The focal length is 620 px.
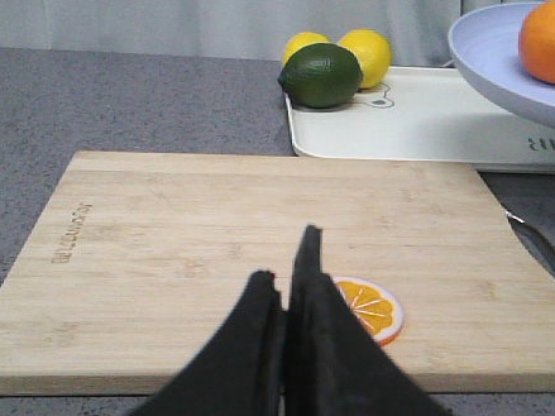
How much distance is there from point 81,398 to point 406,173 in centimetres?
30.2

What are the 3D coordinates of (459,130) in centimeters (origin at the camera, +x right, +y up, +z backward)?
(18.6, 7.9, -62.5)

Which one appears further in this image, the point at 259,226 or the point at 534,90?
the point at 534,90

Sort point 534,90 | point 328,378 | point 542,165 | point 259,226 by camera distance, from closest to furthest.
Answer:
point 328,378, point 259,226, point 534,90, point 542,165

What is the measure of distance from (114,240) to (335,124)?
0.295m

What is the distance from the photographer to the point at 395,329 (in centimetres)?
33.4

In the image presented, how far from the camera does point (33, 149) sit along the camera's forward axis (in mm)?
544

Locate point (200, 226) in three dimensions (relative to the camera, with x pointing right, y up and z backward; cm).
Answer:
(-5.2, -1.3, -42.0)

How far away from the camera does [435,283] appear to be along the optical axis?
378 millimetres

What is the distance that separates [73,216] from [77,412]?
0.155 m

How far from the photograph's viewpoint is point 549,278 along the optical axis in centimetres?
38.8

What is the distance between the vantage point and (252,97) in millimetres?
683

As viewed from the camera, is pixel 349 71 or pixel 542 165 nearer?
pixel 542 165

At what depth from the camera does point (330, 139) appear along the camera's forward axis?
0.592m

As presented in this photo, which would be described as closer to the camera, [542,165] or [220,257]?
[220,257]

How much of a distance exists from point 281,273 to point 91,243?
0.122 m

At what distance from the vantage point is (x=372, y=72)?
0.685 metres

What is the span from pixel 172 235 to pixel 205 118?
0.795 feet

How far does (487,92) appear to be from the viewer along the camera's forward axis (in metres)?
0.448

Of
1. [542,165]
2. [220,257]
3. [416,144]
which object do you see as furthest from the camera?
[416,144]

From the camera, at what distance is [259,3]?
769mm

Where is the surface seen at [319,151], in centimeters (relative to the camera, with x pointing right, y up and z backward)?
(3.9, 5.3, -56.8)

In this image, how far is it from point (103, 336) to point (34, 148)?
10.93 inches
